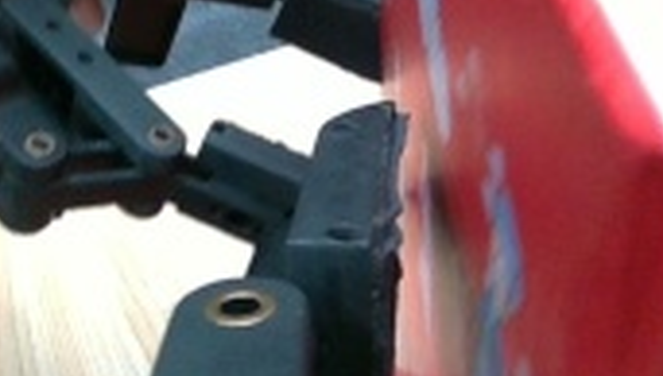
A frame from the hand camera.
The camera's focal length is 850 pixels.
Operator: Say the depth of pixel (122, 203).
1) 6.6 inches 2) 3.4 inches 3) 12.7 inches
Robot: 1)
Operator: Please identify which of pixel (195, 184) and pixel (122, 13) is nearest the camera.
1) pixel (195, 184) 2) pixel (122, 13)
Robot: 1)
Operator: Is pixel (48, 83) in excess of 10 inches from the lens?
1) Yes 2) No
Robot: 2)
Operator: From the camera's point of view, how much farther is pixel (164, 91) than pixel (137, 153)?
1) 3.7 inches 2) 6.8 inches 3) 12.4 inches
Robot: 3)
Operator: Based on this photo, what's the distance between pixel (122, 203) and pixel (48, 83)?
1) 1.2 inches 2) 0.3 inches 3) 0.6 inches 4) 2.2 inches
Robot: 1)
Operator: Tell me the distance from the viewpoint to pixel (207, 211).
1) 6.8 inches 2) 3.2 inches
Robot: 1)
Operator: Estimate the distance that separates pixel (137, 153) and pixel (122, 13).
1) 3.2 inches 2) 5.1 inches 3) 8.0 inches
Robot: 1)
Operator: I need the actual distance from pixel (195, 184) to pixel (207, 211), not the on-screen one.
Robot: 0.3 inches
